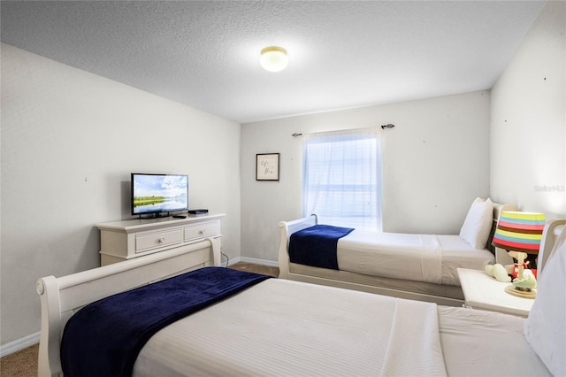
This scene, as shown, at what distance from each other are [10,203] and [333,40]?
284cm

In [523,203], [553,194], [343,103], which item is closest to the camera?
[553,194]

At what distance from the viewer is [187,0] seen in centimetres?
167

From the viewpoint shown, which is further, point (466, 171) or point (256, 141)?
point (256, 141)

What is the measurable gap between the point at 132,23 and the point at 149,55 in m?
0.45

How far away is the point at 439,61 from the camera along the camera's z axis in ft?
8.05

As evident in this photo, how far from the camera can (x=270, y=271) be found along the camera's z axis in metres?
4.18

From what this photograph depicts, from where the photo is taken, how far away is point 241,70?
104 inches

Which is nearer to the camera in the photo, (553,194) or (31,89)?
(553,194)

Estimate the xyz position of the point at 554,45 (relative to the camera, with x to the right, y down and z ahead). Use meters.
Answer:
(1.63, -0.86, 1.63)

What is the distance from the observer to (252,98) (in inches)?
136

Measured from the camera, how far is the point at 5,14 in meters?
1.79

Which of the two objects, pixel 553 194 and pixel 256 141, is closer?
pixel 553 194

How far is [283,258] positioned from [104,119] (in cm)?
240

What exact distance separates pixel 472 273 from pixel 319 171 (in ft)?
8.00

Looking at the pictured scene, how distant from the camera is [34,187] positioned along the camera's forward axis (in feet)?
7.50

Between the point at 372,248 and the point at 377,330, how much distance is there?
1.58 m

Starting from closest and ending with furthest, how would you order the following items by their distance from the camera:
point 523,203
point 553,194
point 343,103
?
point 553,194 < point 523,203 < point 343,103

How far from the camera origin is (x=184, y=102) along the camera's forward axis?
362cm

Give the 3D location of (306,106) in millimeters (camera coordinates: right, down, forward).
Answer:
(329, -1149, 3820)

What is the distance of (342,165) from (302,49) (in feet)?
6.59

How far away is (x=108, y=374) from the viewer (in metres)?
1.09

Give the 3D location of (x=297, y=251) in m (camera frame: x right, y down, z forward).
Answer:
(0.16, 0.70, 3.03)
